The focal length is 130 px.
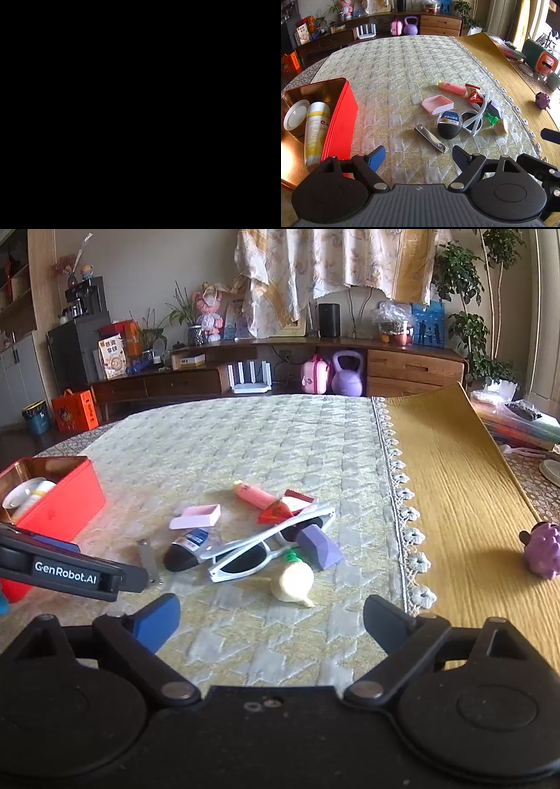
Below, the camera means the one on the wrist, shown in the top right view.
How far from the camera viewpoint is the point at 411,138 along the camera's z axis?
194mm

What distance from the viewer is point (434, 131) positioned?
0.668 ft

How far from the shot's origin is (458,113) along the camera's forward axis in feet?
0.760

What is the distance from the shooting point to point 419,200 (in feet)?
0.159

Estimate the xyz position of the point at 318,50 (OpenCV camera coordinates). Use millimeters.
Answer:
(-1456, -963, 1295)

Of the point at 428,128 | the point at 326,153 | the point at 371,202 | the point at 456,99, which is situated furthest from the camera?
the point at 456,99

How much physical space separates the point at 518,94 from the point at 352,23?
6.233ft

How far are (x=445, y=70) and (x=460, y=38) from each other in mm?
347

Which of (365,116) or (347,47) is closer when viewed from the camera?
(365,116)

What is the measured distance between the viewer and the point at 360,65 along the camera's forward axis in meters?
0.323

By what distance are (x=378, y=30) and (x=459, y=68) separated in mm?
1738

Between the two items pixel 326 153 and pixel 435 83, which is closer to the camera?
pixel 326 153

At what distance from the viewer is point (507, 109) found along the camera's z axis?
246 millimetres

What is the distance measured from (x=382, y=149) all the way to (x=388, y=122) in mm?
87

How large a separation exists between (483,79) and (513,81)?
0.461 ft

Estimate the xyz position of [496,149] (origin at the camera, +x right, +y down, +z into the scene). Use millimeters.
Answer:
(130, 55, 185)

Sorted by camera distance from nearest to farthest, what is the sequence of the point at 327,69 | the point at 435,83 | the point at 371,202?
1. the point at 371,202
2. the point at 435,83
3. the point at 327,69

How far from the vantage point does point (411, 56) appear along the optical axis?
1.186ft

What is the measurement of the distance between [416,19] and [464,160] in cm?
166.6

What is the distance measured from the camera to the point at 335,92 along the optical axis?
201 mm

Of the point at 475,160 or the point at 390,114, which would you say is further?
the point at 390,114

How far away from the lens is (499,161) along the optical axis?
0.255 ft

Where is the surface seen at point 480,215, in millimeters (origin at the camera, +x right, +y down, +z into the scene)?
(26, 41, 38)
